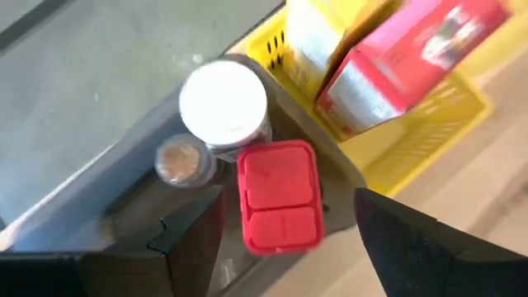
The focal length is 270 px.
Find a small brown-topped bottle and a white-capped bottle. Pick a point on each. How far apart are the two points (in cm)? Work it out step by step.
Small brown-topped bottle: pixel (182, 159), depth ≈ 18.6 cm
White-capped bottle: pixel (223, 101), depth ≈ 13.9 cm
Difference across the image ≈ 4.8 cm
Depth difference = 18.6 - 13.9 = 4.7 cm
Distance = sqrt(difference across the image^2 + depth difference^2) = sqrt(4.8^2 + 4.7^2) = 6.7 cm
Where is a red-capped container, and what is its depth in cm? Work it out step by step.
Pixel: (280, 194)
Edge pixels: (275, 142), (286, 252)
Size in pixels = sqrt((286 - 275)^2 + (252 - 142)^2) = 111 px
Actual size ≈ 6.6 cm
Distance from the camera = focal length * actual size / size in pixels = 270 * 6.6 / 111 = 16.1 cm
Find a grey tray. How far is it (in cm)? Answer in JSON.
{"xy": [100, 207], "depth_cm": 23.2}
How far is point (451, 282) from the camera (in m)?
0.058
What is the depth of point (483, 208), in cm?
23.9
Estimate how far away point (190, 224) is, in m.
0.071
